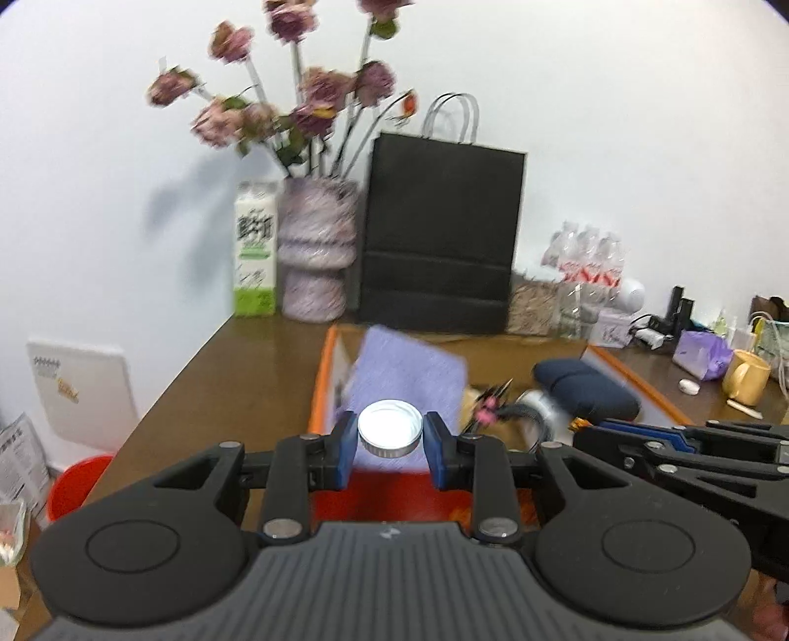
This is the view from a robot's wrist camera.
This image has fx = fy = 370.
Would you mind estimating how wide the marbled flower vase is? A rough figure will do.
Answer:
It's about 130 millimeters across.
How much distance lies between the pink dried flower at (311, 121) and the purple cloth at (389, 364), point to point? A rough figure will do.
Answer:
Roughly 354 millimeters in a straight line.
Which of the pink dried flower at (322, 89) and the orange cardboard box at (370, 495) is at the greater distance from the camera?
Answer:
The pink dried flower, it's more distant.
